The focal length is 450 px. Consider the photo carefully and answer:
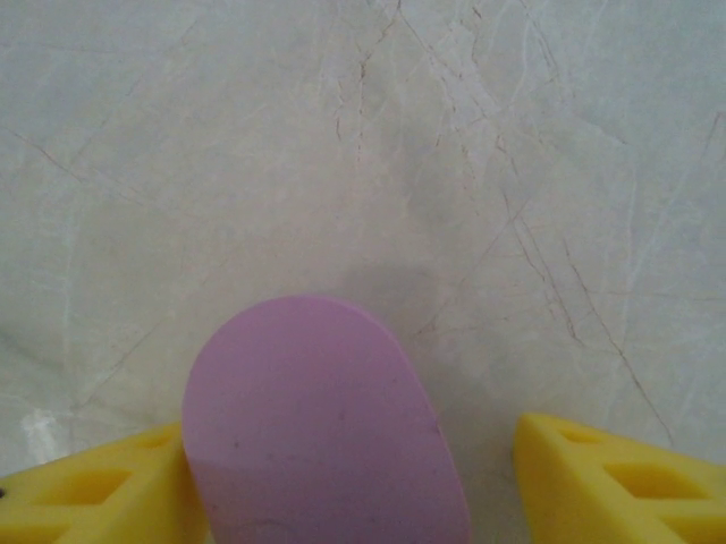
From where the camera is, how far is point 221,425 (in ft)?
0.234

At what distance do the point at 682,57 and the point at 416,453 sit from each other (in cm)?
10.5

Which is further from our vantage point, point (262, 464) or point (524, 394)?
point (524, 394)

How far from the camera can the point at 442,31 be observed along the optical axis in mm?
102

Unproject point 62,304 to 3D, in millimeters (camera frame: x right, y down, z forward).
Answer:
(-66, 7, 99)

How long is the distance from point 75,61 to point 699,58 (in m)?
0.143

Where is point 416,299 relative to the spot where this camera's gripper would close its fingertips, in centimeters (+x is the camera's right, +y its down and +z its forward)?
(1.1, -2.9, 0.4)

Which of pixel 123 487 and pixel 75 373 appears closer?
pixel 123 487

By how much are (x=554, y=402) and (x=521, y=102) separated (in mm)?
67

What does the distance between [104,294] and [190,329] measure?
21 millimetres

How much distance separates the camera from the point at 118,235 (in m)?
0.100

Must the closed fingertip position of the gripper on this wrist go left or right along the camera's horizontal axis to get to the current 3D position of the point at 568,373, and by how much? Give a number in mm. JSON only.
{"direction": "right", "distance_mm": 44}

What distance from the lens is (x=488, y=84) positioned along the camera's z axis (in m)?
0.101

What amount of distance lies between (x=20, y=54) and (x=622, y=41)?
0.140 metres

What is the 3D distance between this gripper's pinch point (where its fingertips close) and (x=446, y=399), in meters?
0.019

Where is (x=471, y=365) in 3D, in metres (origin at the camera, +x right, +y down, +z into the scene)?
(0.024, 0.020, 0.095)

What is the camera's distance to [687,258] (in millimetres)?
96

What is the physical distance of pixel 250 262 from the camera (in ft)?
0.323

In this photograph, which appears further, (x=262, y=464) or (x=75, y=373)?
(x=75, y=373)

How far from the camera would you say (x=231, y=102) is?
10.2 cm

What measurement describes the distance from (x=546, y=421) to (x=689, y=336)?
0.127ft

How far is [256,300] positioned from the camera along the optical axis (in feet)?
0.320

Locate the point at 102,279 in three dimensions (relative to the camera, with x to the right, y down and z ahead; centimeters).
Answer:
(-5.7, 0.1, 9.9)

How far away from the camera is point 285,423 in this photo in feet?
0.233
